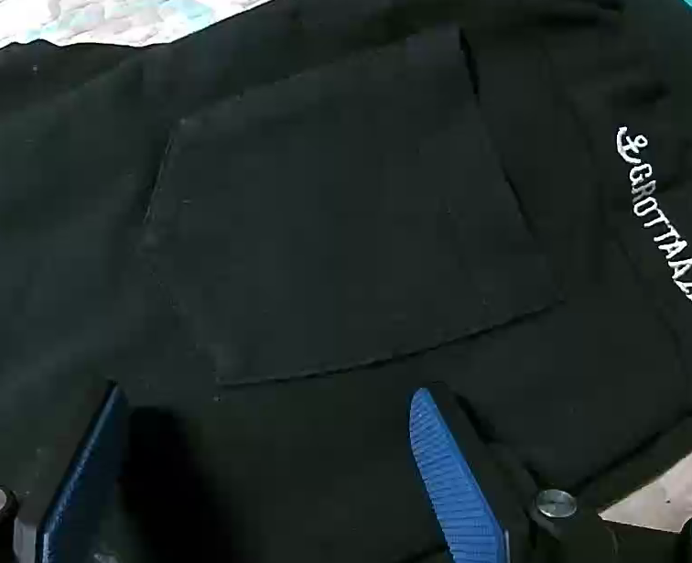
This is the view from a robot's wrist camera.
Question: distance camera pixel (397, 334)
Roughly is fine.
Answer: 5 in.

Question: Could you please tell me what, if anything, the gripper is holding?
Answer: The gripper's fingers are open, with nothing held between them.

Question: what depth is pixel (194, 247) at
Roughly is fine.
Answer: It's about 6 in away.

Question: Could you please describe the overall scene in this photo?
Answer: A dark piece of fabric with a stitched patch pocket fills most of the view, with white lettering and an anchor symbol at the right. Two gripper fingers with blue ridged pads reach in from the bottom, and a pale patterned cloth shows at the top left.

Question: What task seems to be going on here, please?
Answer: Possibly handling or folding a garment.

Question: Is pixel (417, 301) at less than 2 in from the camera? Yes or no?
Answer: No

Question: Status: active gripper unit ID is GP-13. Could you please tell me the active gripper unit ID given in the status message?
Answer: GP-13

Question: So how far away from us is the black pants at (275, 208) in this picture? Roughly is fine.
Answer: That's 6 in.

